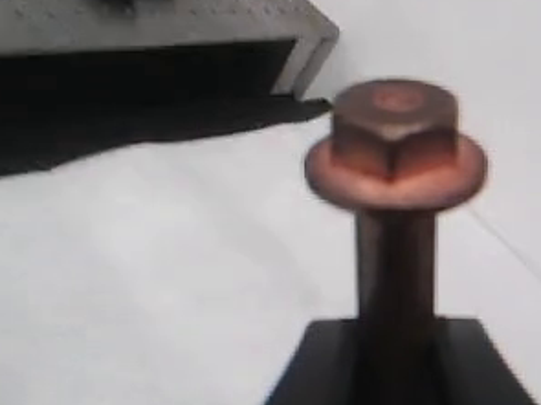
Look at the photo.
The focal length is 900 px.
| distance to pixel column 6, row 88 minus distance to the copper bolt at column 393, row 235 | 528 mm |
| pixel column 11, row 338 depth value | 503 mm |
| far object pixel column 19, row 259 vs pixel column 298, row 39 | pixel column 298, row 39 |
| range to pixel column 397, row 215 | 92 mm |
| nearer of pixel column 242, row 239 and pixel column 538, row 129 | pixel column 242, row 239 |
| Euclidean pixel column 298, row 39–the copper bolt at column 393, row 235 | 768 mm |
